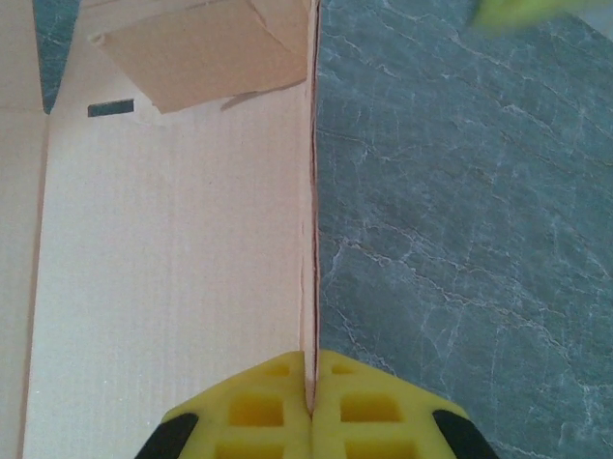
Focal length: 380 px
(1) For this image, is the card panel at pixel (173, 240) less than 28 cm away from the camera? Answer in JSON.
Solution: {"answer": true}
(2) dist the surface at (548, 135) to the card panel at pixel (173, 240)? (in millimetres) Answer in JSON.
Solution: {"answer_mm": 255}
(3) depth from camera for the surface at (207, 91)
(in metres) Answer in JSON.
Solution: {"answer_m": 0.175}
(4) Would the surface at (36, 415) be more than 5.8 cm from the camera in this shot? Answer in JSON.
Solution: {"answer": true}
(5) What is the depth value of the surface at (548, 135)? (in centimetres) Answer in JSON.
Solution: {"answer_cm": 25.9}
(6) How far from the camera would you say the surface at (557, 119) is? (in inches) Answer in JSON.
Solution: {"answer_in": 10.5}
